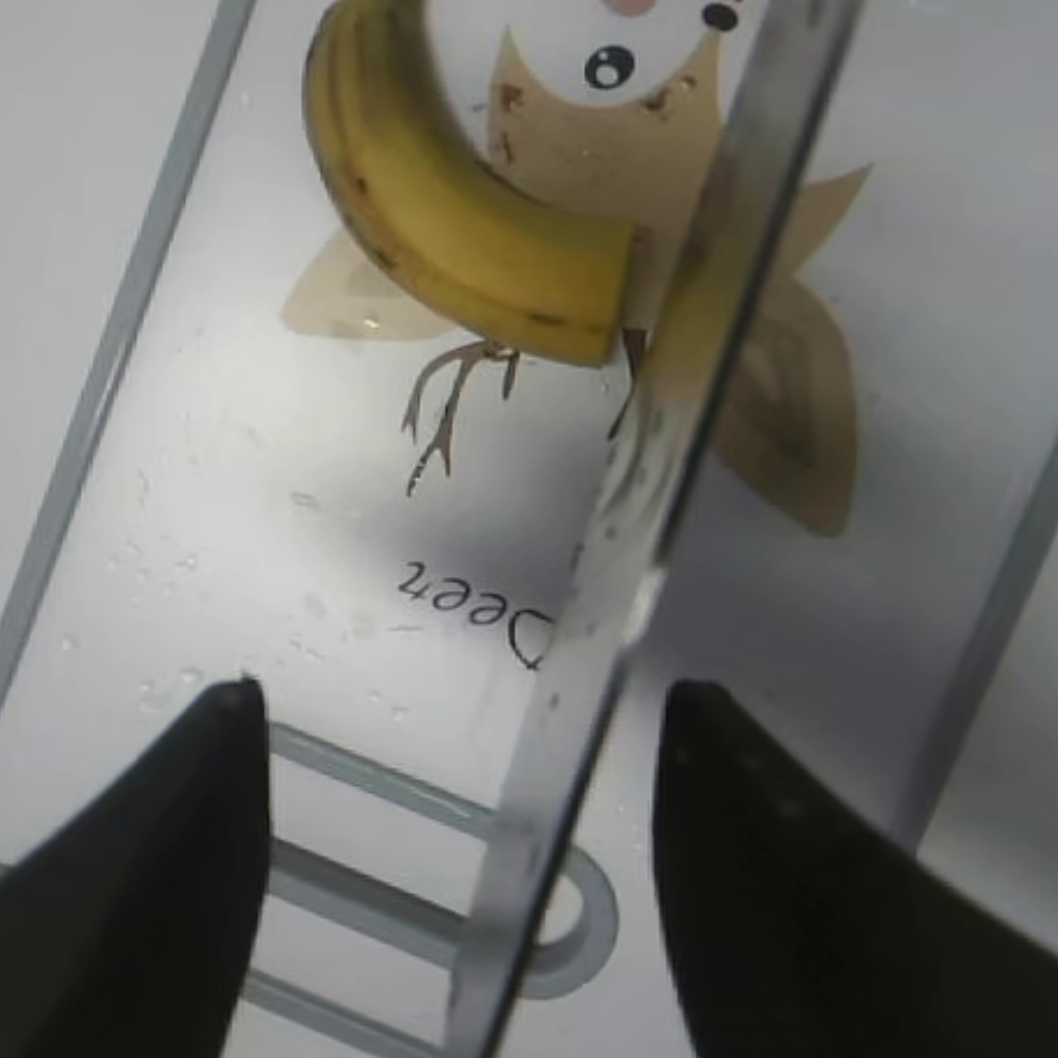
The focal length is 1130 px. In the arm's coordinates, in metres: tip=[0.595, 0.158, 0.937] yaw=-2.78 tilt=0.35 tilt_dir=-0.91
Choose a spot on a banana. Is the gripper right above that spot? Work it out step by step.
Banana: at (523, 270)
Where the gripper would land: (522, 584)
Offset right in the image ≈ 0.001 m
Offset up in the image ≈ 0.070 m
Image right, in the arm's axes = (cos(yaw), sin(yaw)) = (cos(-2.78), sin(-2.78)) = (-0.935, -0.354)
Image up, in the arm's axes = (-sin(yaw), cos(yaw)) = (0.354, -0.935)
Move = offset right × image right + offset up × image up = 0.001 × (-0.935, -0.354) + 0.070 × (0.354, -0.935) = (0.024, -0.066) m
Target = tip + move = (0.595, 0.158) + (0.024, -0.066) = (0.619, 0.092) m
Distance to move = √(0.024² + (-0.066)²) = 0.070 m
Lined up (within 0.02 m)? 0.070 ≥ 0.02, so no
